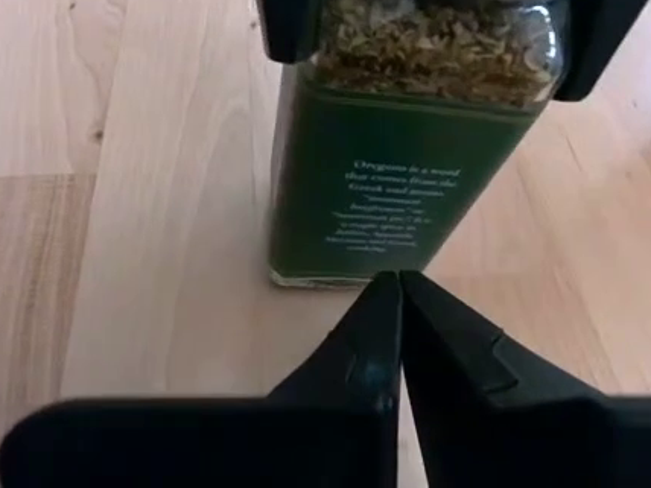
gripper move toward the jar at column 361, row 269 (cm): left by 0.6, up by 0.1, forward by 1.1
